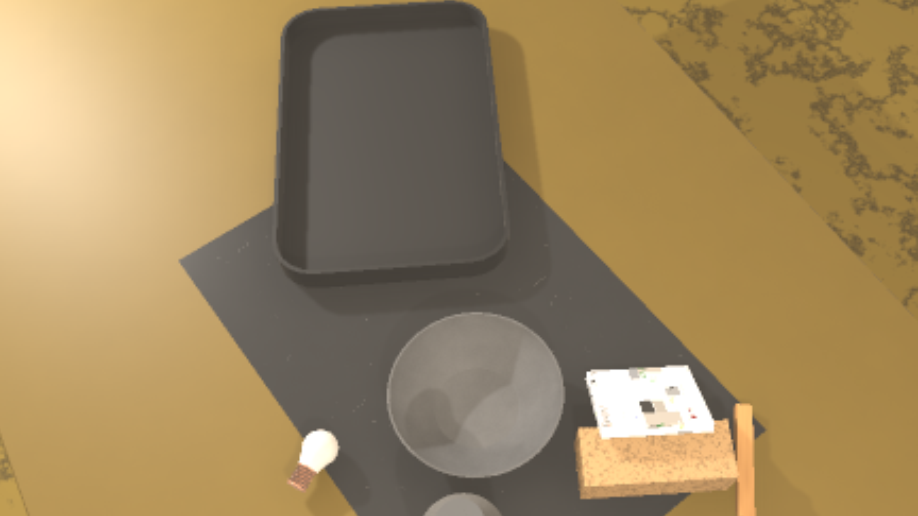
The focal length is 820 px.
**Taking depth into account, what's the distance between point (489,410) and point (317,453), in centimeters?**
14

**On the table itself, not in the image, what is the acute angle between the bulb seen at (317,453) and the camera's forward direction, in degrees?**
32

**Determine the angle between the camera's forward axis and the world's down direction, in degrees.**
31

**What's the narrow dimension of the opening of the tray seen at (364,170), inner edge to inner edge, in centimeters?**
20

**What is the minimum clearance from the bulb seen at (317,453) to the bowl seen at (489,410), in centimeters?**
5

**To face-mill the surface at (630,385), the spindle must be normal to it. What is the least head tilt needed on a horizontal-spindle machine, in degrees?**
56

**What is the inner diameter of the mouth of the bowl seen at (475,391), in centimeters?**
14

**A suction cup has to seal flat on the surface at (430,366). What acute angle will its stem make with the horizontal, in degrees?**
50

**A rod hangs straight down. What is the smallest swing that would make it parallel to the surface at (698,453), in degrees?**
90

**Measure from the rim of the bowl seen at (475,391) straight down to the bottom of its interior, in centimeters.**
4

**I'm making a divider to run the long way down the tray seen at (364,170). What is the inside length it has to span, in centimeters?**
31

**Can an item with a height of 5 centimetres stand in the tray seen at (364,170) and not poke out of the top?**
Nope.

